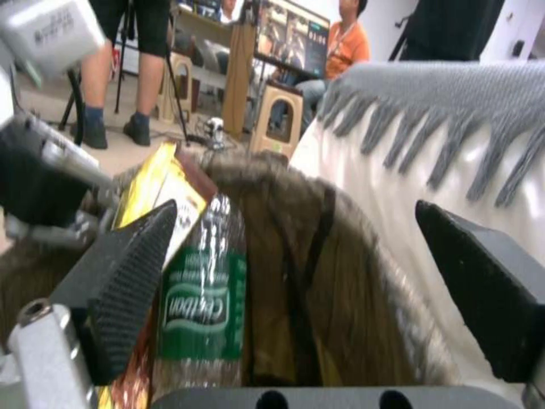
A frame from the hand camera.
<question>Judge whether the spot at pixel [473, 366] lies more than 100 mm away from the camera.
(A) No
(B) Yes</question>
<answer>(B)</answer>
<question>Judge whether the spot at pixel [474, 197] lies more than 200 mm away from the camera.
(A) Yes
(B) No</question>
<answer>(A)</answer>
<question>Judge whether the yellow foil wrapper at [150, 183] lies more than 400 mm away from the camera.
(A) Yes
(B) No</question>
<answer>(B)</answer>
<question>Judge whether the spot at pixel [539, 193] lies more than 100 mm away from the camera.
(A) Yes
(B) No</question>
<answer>(A)</answer>
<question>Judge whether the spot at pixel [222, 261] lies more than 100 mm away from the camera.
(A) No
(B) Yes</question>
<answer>(B)</answer>
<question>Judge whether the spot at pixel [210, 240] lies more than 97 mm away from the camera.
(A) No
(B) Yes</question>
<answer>(B)</answer>
